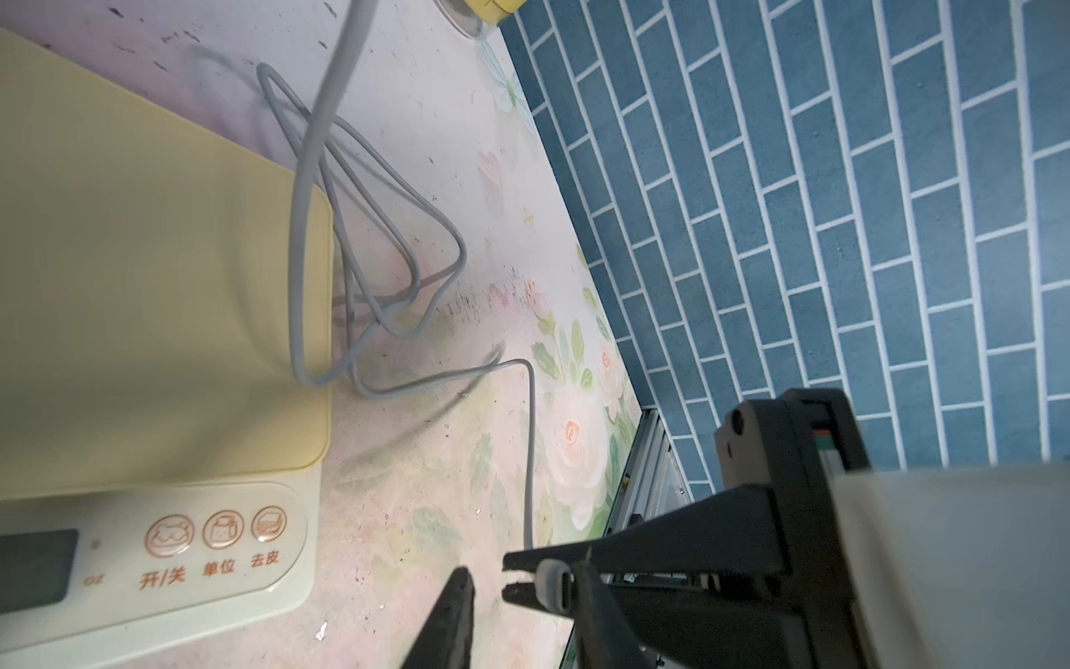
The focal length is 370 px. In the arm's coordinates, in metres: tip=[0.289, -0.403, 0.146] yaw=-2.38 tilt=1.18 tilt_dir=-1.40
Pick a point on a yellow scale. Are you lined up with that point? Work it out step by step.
Yellow scale: at (144, 290)
Going straight down, the gripper lands at: (300, 555)
Offset right in the image ≈ -0.075 m
Offset up in the image ≈ 0.079 m
Image right, in the arm's axes = (cos(yaw), sin(yaw)) = (cos(-2.38), sin(-2.38)) = (-0.724, -0.690)
Image up, in the arm's axes = (-sin(yaw), cos(yaw)) = (0.690, -0.724)
Move = offset right × image right + offset up × image up = -0.075 × (-0.724, -0.690) + 0.079 × (0.690, -0.724) = (0.109, -0.005) m
Target = tip + move = (0.289, -0.403) + (0.109, -0.005) = (0.398, -0.408) m
Length of the move = √(0.109² + (-0.005)²) = 0.109 m
Lined up (within 0.02 m)? 0.109 ≥ 0.02, so no
